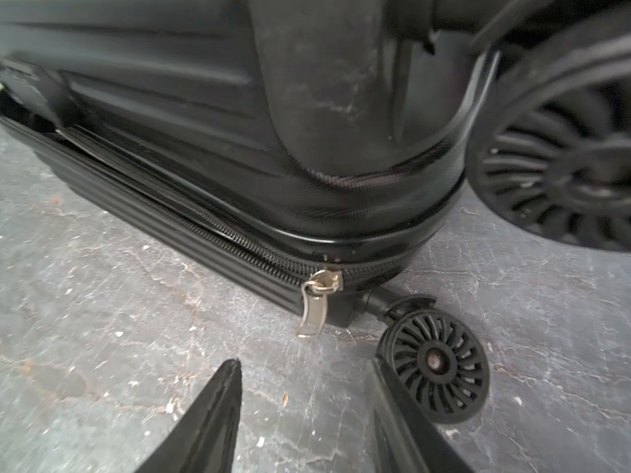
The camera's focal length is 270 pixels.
Operator: Tell me the distance from the camera to the zipper track at <218, 229>.
a) 13 cm b) 20 cm
Robot: a
Operator: Could you estimate how far the caster wheel at <437, 364> is from the camera?
a) 4 cm b) 16 cm c) 8 cm
Robot: b
Operator: What's the camera depth reading for pixel <546, 168>?
a) 4 cm b) 6 cm c) 10 cm d) 17 cm
Robot: b
Operator: Is pixel <135, 320> at less than 50 cm from the camera?
a) No b) Yes
Robot: b
Operator: How long would a straight line from pixel <135, 320> to the zipper track at <218, 229> be?
a) 24 cm b) 40 cm c) 67 cm d) 14 cm
Robot: d
